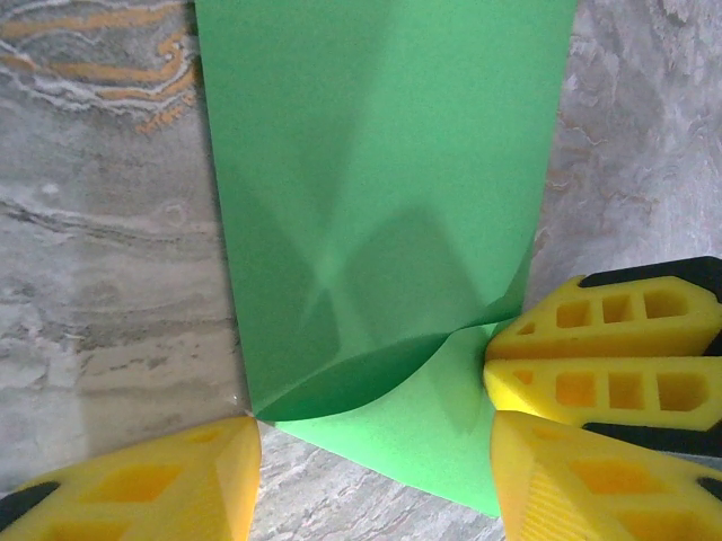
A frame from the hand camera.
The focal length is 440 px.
- Say whether the green paper sheet @ (381, 126) is less than 6 inches from the pincer tips. Reply YES or NO.
- YES.
